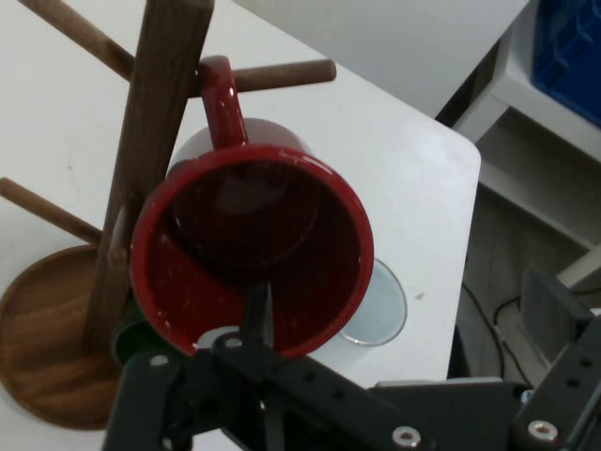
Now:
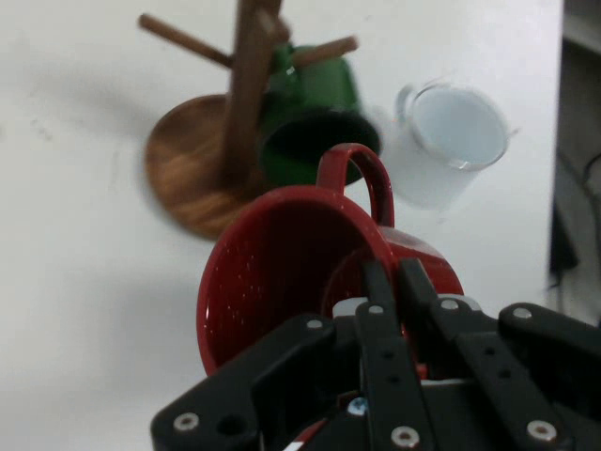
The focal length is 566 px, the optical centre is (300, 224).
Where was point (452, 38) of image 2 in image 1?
[368, 193]
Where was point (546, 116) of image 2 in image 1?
[449, 283]
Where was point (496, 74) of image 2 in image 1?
[406, 234]
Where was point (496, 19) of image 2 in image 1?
[412, 179]
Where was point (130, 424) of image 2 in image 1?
out of view
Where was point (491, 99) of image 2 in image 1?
[399, 259]
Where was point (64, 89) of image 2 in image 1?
out of view
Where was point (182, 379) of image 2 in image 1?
out of view
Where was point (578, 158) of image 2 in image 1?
[488, 302]
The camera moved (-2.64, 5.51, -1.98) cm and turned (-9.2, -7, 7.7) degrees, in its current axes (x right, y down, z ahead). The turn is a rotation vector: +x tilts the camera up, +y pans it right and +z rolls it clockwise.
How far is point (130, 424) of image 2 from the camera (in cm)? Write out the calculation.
Same point in image 1: out of view, so can't triangulate
Depth by eye ≈ 38.4 cm
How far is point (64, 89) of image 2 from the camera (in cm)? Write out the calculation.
Same point in image 1: out of view, so can't triangulate
Depth by eye ≈ 48.7 cm
